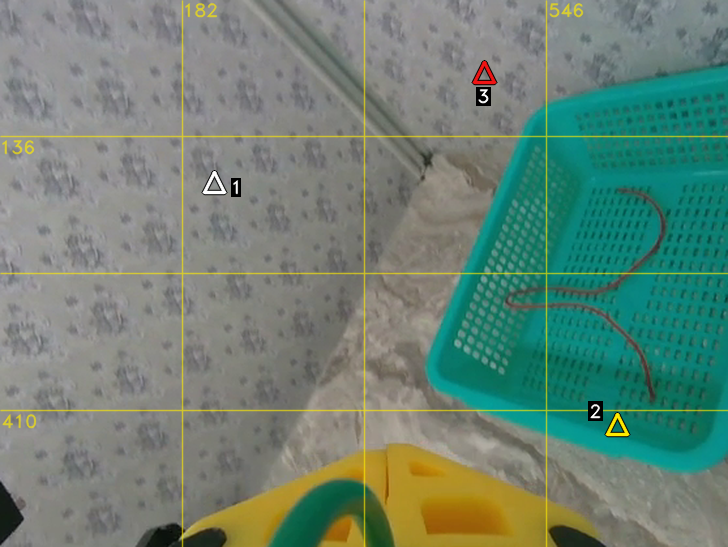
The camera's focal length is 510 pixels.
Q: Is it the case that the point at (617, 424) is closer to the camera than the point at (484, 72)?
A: Yes
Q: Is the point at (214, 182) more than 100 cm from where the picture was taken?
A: No
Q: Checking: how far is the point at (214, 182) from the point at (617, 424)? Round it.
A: About 56 cm
